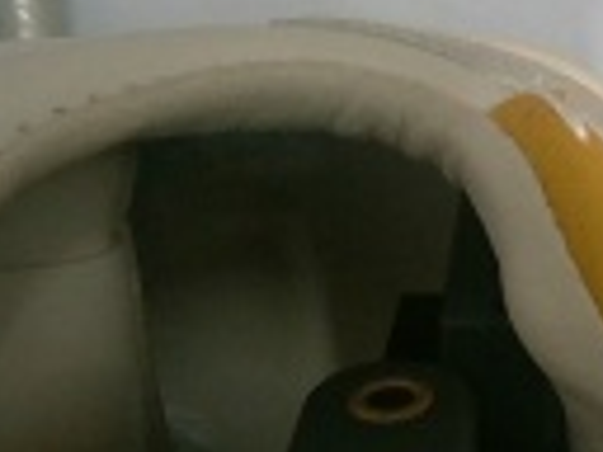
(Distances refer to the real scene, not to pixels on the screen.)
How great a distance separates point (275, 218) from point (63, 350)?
32 millimetres

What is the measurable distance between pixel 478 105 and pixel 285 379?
0.052 metres

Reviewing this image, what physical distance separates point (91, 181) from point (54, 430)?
0.021 metres

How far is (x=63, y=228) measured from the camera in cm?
9.0

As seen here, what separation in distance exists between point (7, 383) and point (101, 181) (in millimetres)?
18

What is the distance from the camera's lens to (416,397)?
77mm

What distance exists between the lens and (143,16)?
0.145 m

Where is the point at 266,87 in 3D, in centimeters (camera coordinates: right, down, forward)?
(-0.2, -1.1, 8.4)

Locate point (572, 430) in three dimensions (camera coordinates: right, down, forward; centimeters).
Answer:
(2.1, 1.6, 7.9)

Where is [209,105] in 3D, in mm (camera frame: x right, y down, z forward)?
(-7, -10, 85)

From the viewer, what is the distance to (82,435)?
0.307 feet

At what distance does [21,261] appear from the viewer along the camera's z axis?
90 millimetres

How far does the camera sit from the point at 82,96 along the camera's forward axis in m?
0.085

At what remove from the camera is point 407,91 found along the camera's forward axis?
0.272ft

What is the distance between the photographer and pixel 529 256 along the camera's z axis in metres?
0.078

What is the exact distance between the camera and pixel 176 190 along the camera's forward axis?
4.60 inches
